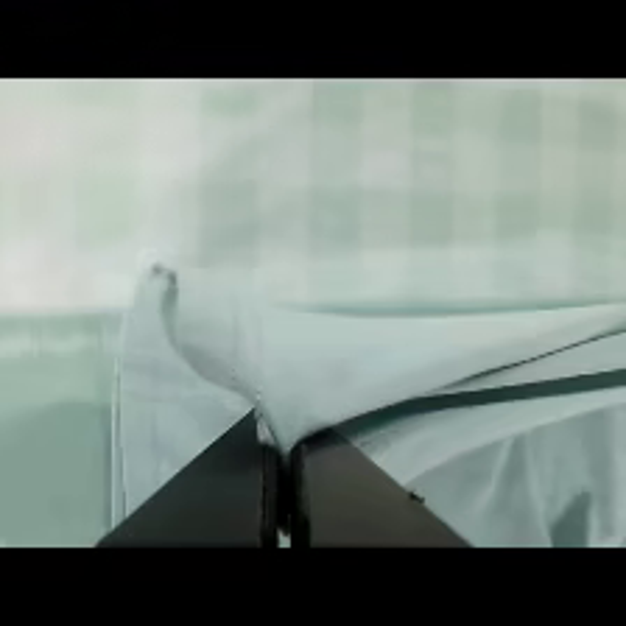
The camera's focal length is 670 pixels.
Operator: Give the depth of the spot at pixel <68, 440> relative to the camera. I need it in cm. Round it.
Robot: Around 41 cm
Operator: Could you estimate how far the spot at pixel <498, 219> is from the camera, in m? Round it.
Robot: Around 0.50 m
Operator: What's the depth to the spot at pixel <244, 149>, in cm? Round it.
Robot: Around 44 cm
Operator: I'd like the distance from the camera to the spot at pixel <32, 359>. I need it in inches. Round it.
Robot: Around 16 in
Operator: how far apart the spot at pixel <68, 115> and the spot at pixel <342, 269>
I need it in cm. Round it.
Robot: Around 20 cm
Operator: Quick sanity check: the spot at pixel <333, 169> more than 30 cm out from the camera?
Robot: Yes
